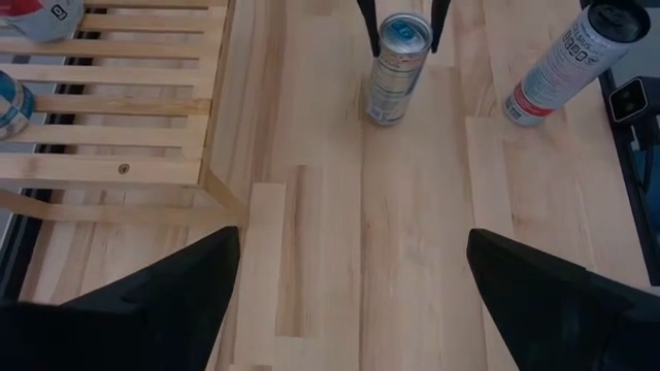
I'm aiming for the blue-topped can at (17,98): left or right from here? left
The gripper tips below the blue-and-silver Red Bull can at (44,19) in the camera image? yes
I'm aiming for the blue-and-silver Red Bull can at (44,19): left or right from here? left
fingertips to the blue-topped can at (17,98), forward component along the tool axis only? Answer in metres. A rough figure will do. 0.15 m
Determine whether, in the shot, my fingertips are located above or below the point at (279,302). above
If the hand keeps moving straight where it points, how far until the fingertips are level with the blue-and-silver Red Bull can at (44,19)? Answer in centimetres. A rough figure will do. 19 cm
